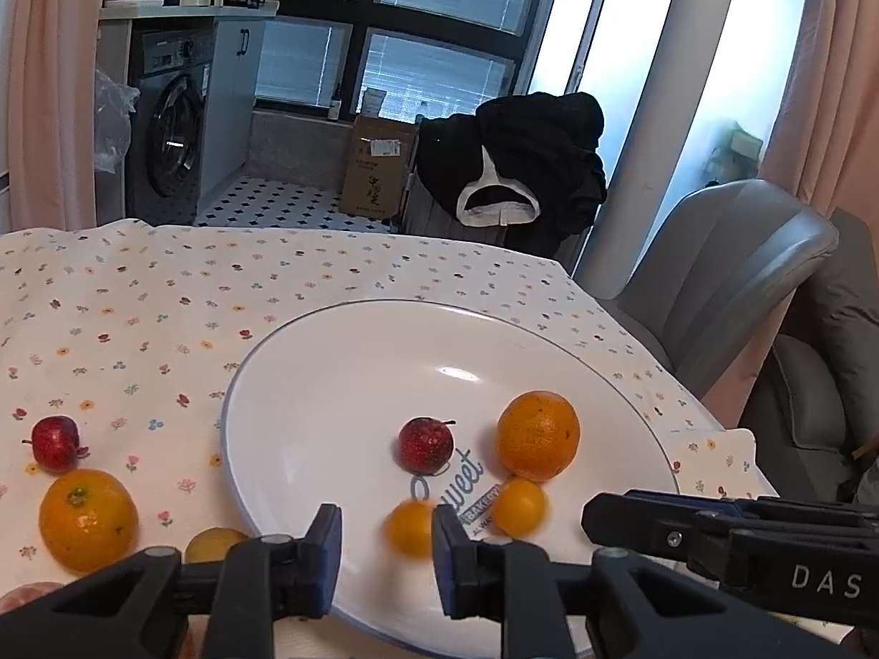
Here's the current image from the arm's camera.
- If the orange at pixel (86, 518) is dragged toward the red fruit at pixel (424, 441), which side of the orange at pixel (86, 518) leads, left or right?
- right
- At a constant speed, which of the red fruit at pixel (424, 441) or the orange at pixel (86, 518) would the camera reach later if heading straight for it?
- the red fruit
- Is the orange at pixel (86, 518)'s pixel column index in the image higher than the red fruit at pixel (424, 441)'s?
- no
- Flicking between left and right images of a stereo camera here, which would appear to jump less: the red fruit at pixel (424, 441) or the orange at pixel (86, 518)?
- the red fruit
